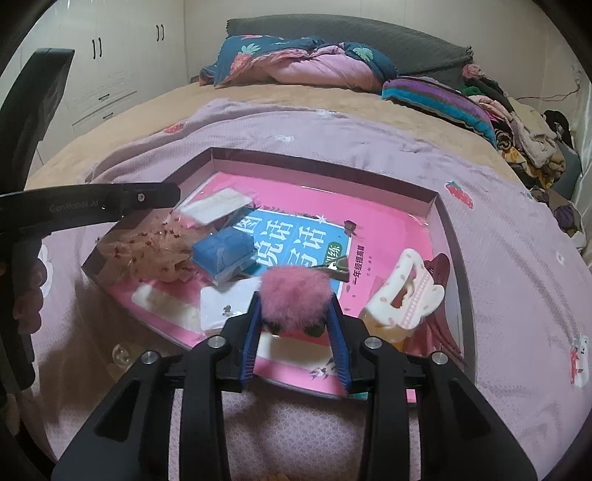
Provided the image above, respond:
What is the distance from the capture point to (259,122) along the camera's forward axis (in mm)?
422

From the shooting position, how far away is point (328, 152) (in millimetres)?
337

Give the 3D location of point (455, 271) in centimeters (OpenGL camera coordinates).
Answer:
(14.1, -2.4, -16.1)

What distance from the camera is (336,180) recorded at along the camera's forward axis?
0.26 m

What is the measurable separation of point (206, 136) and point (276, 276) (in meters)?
0.36

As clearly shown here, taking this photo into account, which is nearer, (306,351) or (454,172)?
(306,351)

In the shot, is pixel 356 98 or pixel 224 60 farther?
pixel 224 60

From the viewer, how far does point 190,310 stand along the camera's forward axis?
0.15 meters

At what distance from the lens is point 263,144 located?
0.34m

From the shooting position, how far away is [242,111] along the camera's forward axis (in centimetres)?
46.0

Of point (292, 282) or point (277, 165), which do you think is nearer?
point (292, 282)

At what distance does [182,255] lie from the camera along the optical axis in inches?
6.28

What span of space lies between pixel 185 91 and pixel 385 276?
4.727 ft

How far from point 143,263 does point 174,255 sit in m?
0.03

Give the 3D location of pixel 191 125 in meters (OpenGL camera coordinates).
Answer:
(-0.220, 0.251, -0.405)

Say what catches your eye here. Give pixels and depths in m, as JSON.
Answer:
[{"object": "pearl-like bead", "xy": [120, 353], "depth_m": 0.121}, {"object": "white card", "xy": [229, 300], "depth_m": 0.151}, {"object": "small blue box", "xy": [224, 252], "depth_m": 0.162}, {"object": "pink pom-pom clip", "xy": [296, 292], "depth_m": 0.104}]

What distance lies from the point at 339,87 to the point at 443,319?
1211 mm

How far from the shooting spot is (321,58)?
0.89 meters
